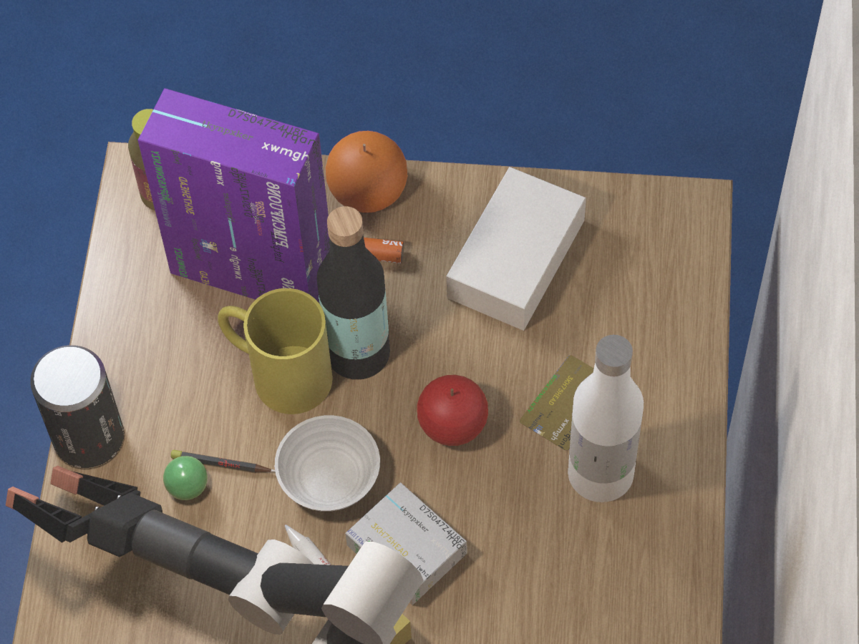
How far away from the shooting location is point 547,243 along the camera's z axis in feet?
6.75

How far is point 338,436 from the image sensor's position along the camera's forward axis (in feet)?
6.55

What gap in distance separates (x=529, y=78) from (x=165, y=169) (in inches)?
44.36

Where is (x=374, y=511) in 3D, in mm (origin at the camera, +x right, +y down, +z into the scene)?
(-49, 169, 1942)

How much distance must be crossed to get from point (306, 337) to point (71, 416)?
0.24 meters

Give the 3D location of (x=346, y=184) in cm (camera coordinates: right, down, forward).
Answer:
(-7.9, -13.1, 207.7)

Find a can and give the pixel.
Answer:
[77, 406]

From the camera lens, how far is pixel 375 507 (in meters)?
1.94

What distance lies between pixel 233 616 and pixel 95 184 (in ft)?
3.63

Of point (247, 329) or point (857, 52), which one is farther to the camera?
point (247, 329)

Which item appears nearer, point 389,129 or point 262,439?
point 262,439

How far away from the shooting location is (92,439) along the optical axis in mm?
1951

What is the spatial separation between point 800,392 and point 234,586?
20.15 inches

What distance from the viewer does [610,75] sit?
2.97 metres

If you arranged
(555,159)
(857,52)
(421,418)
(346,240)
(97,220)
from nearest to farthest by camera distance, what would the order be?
(857,52), (346,240), (421,418), (97,220), (555,159)

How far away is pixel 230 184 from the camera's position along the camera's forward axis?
191.1cm

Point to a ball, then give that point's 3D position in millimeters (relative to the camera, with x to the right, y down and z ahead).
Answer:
[185, 478], at (-218, 140, 1951)

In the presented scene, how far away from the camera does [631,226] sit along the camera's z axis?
211.5cm

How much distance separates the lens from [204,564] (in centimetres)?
180.5
